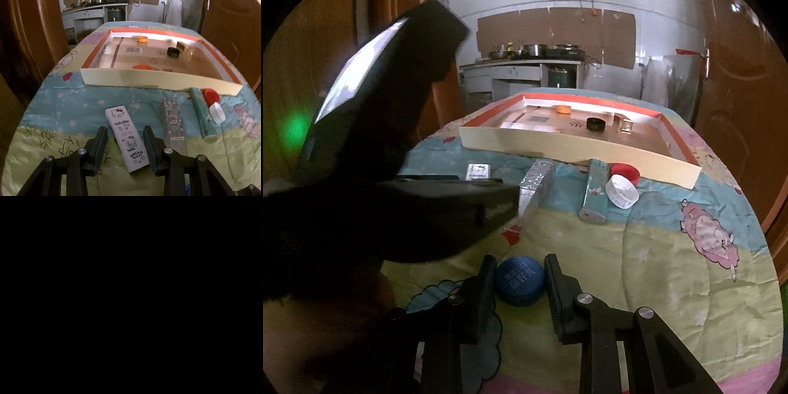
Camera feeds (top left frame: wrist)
distance camera the Hello Kitty box located at (x=127, y=137)
(Unit: inches) A rough figure will do. about 4 in
I'm about to grab the Hello Kitty box located at (x=127, y=137). How wide is it? (Unit: inches) A rough figure will do. about 1 in
